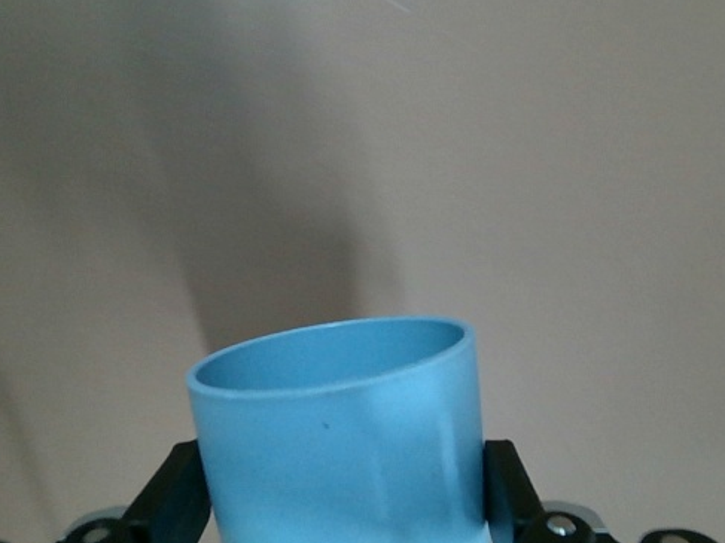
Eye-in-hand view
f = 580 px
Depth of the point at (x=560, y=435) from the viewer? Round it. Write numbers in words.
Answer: Twenty-seven centimetres
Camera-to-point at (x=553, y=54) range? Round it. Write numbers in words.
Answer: Twenty-six centimetres
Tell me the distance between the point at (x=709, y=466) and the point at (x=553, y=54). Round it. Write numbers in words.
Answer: Twenty-two centimetres
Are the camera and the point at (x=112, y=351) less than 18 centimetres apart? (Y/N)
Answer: N
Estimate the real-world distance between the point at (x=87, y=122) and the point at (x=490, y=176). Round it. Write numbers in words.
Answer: Eighteen centimetres
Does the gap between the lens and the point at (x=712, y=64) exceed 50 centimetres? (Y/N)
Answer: N
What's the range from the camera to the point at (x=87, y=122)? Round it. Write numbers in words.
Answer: Twenty-four centimetres
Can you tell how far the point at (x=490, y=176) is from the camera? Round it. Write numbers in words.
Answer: Twenty-six centimetres
